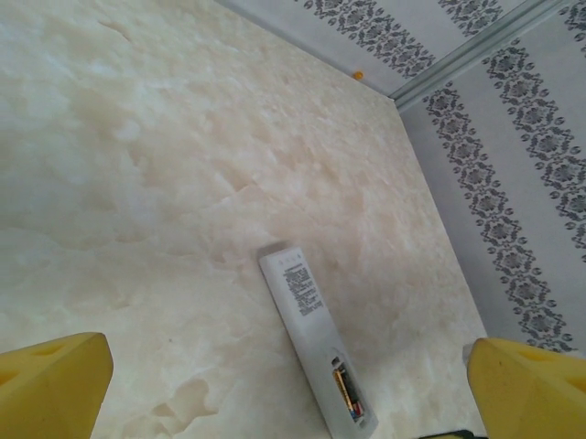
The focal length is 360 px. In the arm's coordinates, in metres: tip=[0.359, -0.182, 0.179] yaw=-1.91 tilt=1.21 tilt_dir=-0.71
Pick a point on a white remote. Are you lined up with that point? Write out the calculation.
White remote: at (351, 420)
Going straight down, the gripper lands at: (77, 408)
Offset right in the image ≈ 0.206 m
Offset up in the image ≈ 0.009 m (as if seen from straight overhead; perspective puts the point's pixel below the landing spot)
Image right, in the arm's axes = (cos(yaw), sin(yaw)) = (cos(-1.91), sin(-1.91)) = (-0.333, -0.943)
Image up, in the arm's axes = (-sin(yaw), cos(yaw)) = (0.943, -0.333)
Move = offset right · image right + offset up · image up = 0.206 · (-0.333, -0.943) + 0.009 · (0.943, -0.333) = (-0.060, -0.197) m
New position = tip + move = (0.359, -0.182) + (-0.060, -0.197) = (0.299, -0.379) m
Length of the move = √((-0.060)² + (-0.197)²) = 0.206 m
Lined up (within 0.02 m)? 0.206 ≥ 0.02, so no
